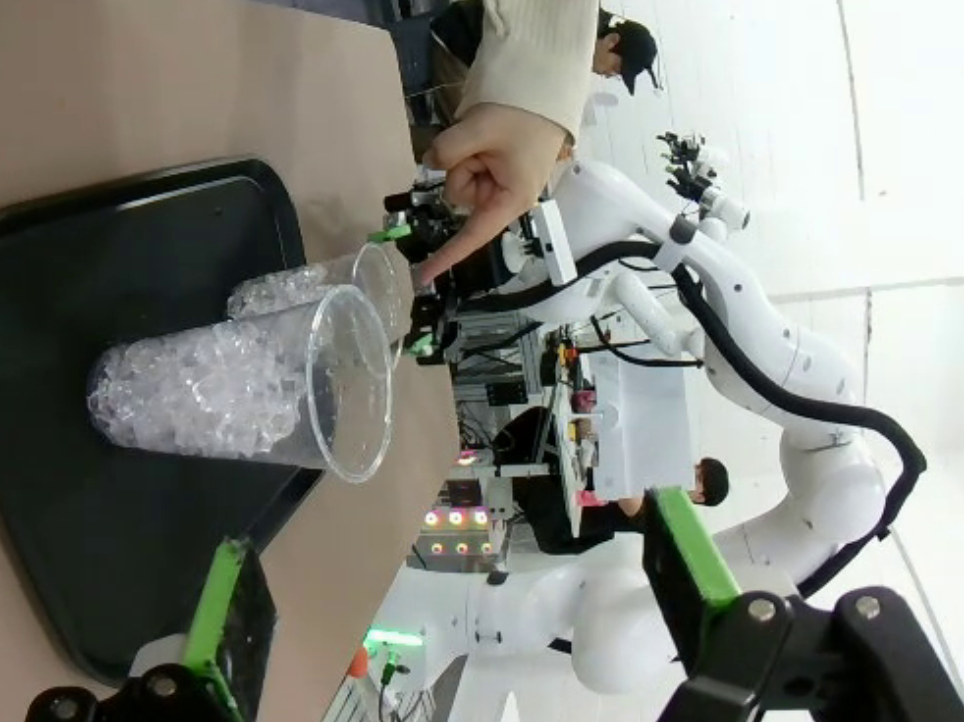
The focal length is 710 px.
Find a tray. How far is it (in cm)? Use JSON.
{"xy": [61, 277], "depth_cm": 33.4}
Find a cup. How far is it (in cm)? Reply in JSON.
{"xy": [287, 385], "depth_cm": 29.5}
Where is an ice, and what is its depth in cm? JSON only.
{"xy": [218, 389], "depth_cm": 30.9}
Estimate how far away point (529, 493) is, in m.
3.032
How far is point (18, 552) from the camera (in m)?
0.285
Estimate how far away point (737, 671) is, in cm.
8.6
